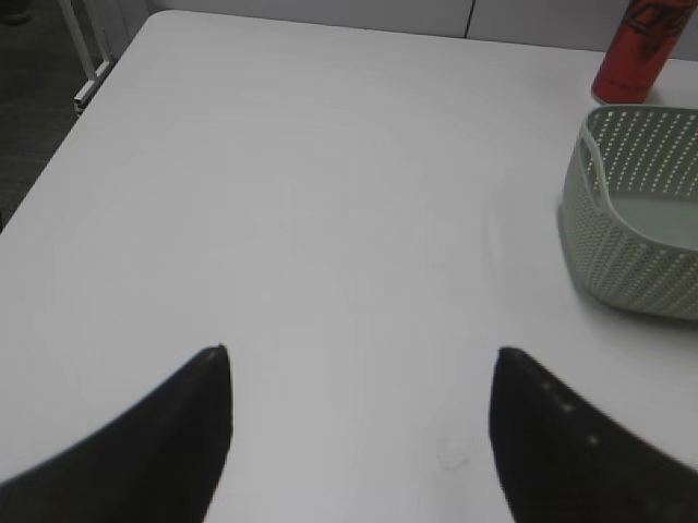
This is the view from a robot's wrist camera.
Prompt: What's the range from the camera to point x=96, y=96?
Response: 56.7cm

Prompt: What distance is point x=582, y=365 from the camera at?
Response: 37.3cm

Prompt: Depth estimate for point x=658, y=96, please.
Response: 58.8cm

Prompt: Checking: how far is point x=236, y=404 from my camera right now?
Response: 35.2cm

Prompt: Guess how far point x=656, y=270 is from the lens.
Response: 35.0cm

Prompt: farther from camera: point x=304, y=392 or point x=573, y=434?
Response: point x=304, y=392

